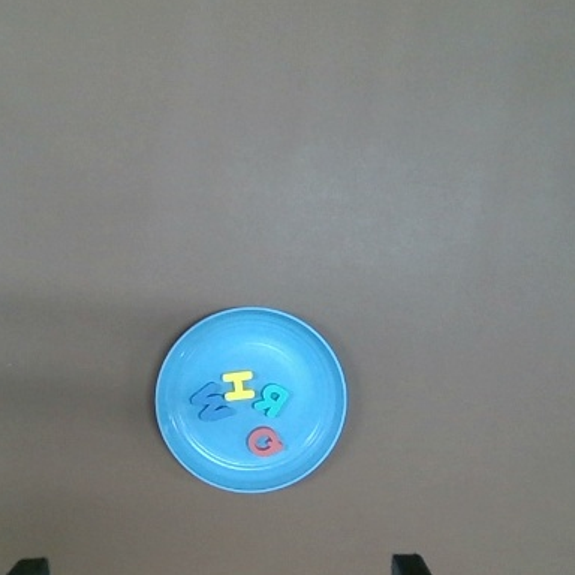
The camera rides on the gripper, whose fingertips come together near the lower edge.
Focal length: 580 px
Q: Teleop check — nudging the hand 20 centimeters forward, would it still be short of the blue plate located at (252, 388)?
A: Yep.
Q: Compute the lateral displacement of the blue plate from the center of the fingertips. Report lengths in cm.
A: About 0.6 centimeters to the right.
